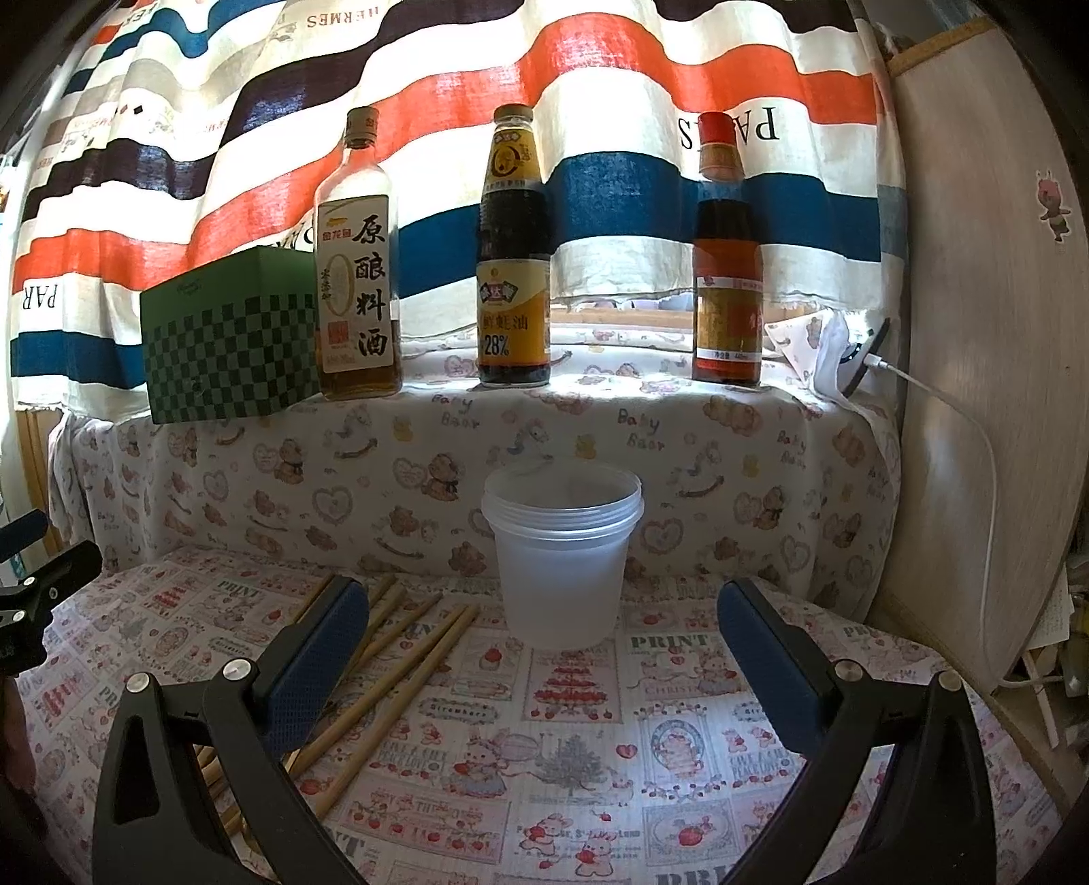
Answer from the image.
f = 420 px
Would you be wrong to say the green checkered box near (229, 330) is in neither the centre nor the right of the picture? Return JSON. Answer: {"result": "no"}
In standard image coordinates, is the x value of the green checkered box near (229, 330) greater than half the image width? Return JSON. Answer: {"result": "no"}
